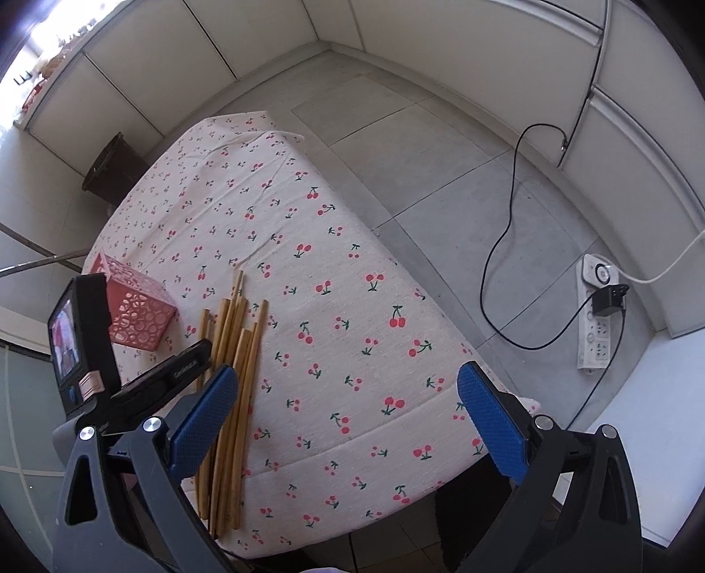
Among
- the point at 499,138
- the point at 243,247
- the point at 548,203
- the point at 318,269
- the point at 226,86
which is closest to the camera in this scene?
the point at 318,269

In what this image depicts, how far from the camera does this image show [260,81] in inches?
35.27

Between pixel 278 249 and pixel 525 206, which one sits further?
pixel 525 206

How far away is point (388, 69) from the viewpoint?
705 mm

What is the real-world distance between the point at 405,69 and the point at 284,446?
37.70 inches

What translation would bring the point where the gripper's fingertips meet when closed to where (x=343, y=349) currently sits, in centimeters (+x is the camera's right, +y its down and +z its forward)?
(-0.4, 0.9, 8.1)

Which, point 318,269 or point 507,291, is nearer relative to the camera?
point 318,269

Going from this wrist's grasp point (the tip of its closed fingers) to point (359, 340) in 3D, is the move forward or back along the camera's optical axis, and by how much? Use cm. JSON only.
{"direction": "forward", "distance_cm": 7.9}

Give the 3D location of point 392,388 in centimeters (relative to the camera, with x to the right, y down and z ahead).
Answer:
(3.3, 7.2, 19.0)

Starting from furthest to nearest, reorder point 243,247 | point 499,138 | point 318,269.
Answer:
point 499,138 → point 243,247 → point 318,269

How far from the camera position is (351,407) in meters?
0.194

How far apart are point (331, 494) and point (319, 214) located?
9.89 inches

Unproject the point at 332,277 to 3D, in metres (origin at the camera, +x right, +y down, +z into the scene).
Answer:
(-0.013, -0.012, 0.231)

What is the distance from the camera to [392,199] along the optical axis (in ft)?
1.794

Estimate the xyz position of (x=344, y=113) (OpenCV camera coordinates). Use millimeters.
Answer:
(-10, -528, 683)

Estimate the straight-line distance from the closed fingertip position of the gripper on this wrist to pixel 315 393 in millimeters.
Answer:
91

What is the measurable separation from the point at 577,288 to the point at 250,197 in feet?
1.889

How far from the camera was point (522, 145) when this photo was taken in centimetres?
45.5

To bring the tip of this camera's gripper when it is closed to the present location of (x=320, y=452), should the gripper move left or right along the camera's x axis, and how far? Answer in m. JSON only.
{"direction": "left", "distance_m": 0.023}

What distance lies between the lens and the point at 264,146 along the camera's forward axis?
0.322 metres

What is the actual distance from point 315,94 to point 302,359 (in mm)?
921

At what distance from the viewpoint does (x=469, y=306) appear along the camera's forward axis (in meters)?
0.442

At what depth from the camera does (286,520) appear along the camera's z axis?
0.565 ft

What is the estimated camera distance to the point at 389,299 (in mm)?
212

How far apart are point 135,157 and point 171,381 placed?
3.457 feet

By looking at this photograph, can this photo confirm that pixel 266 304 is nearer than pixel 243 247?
Yes

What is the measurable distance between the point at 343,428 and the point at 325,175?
22.62 inches
